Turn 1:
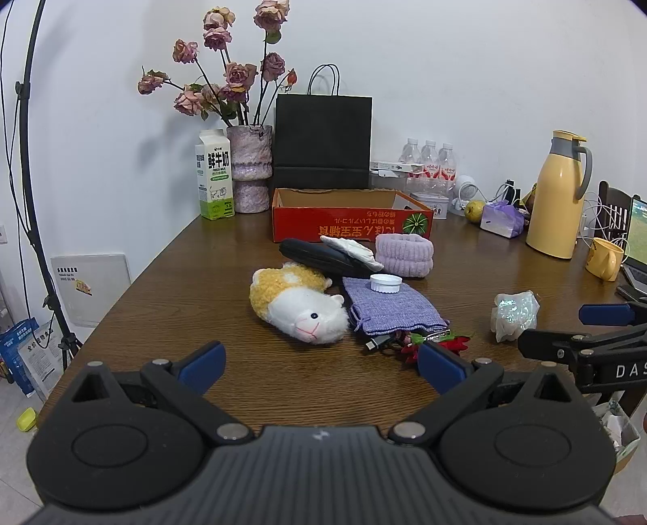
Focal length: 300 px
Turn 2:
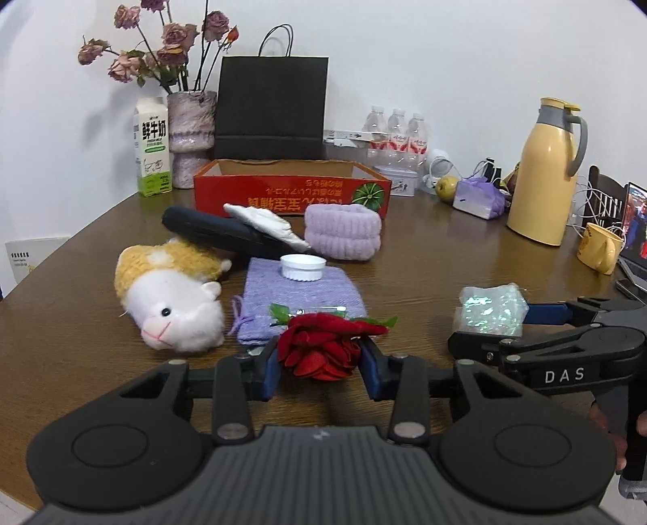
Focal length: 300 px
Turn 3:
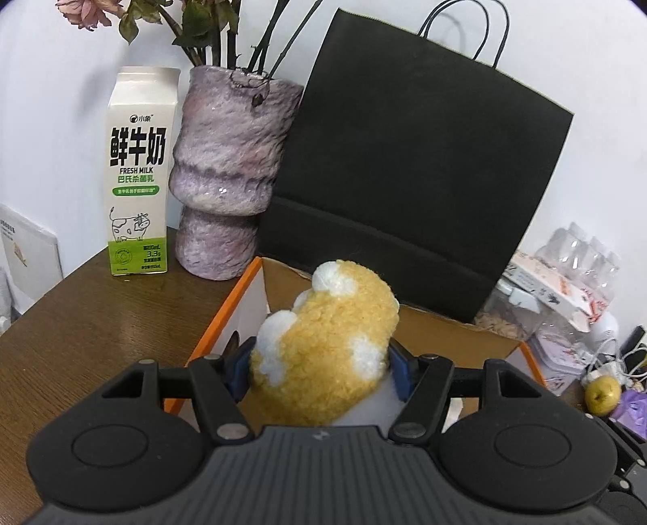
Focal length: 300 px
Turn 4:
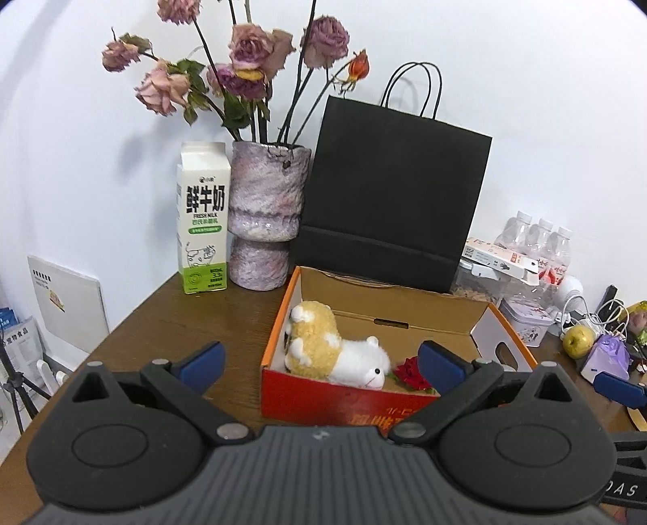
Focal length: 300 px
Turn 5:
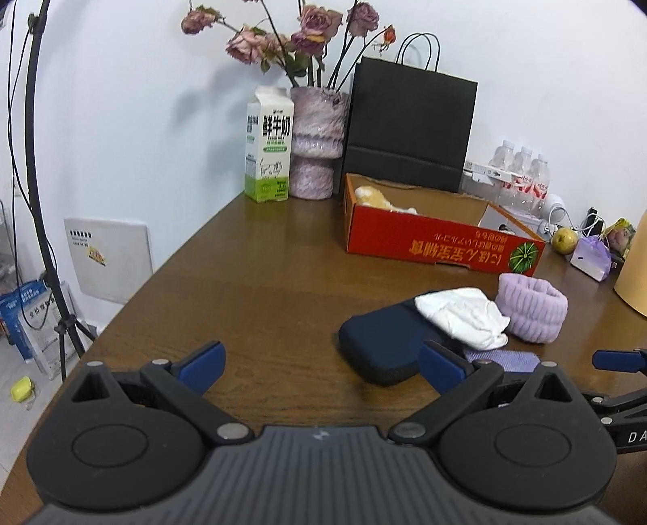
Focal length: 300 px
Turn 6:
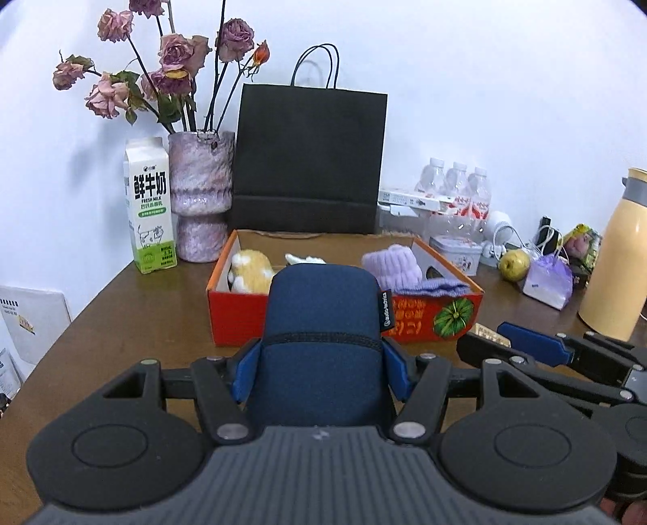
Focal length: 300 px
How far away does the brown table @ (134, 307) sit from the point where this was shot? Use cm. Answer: ~37.0 centimeters
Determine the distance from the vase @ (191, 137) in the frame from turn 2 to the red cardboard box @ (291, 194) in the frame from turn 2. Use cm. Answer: ~33.8 centimeters
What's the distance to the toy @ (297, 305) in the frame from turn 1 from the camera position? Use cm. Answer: ~29.2 centimeters
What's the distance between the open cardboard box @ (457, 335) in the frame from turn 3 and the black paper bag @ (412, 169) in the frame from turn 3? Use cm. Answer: ~18.4 centimeters
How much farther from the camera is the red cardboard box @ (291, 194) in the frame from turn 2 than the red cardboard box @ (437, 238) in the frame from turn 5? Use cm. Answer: 7.2 centimeters
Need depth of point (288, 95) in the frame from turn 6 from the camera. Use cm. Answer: ~44.7 centimeters
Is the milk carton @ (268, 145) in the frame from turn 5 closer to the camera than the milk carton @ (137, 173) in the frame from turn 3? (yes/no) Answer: No
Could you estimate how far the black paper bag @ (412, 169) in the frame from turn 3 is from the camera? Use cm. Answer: ~25.6 centimeters
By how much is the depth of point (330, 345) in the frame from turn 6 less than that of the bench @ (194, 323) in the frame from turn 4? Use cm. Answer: 25.8 centimeters
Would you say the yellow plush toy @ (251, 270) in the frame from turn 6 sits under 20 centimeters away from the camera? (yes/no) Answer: No
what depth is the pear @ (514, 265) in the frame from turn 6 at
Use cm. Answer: ~53.8 centimeters
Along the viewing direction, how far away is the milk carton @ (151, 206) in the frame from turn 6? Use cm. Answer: ~43.9 centimeters
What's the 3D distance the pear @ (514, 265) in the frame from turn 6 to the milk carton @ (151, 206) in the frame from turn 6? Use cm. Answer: ~70.1 centimeters
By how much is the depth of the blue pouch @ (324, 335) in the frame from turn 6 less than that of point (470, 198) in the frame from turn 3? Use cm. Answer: 12.0 centimeters
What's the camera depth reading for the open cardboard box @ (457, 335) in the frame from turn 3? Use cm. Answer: ~30.6 centimeters
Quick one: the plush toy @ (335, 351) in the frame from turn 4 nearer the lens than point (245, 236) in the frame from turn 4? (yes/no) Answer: Yes
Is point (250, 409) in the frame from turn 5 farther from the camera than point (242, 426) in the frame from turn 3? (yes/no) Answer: Yes
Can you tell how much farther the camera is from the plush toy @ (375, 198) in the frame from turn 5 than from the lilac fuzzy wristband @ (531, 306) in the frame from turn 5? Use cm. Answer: ~20.4 centimeters
